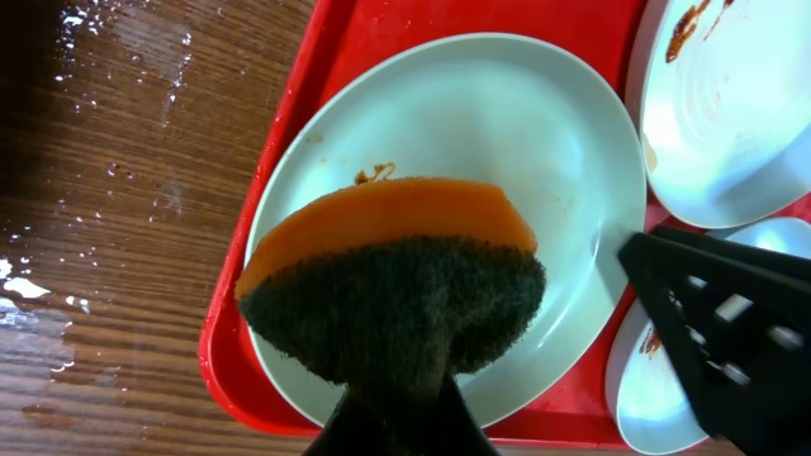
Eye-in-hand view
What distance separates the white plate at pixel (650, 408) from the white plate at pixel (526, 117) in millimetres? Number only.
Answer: 253
